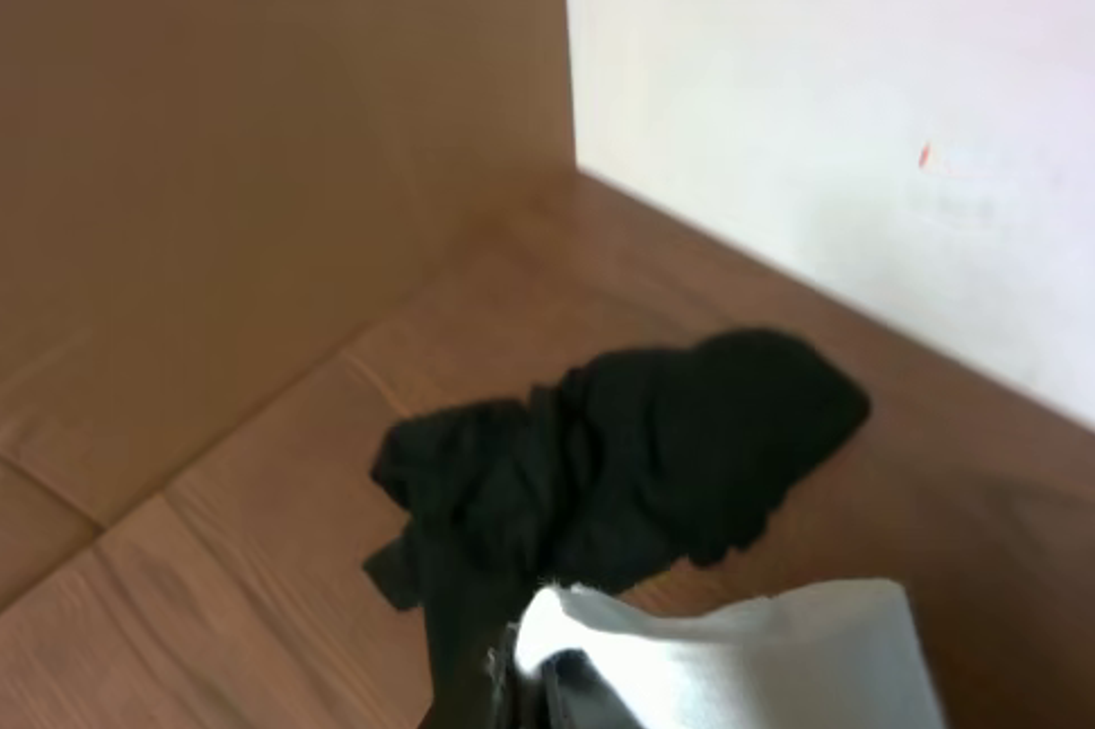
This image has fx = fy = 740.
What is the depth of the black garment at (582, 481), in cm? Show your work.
Actual size: about 40.4 cm
Endpoints: (371, 574), (836, 370)
Apparent size = sqrt((836 - 371)^2 + (574 - 370)^2) = 508 px
Depth = focal length * actual size / apparent size = 740 * 40.4 / 508 = 58.9 cm
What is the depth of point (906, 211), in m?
0.570
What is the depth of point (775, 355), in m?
0.608
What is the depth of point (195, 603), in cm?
56.0
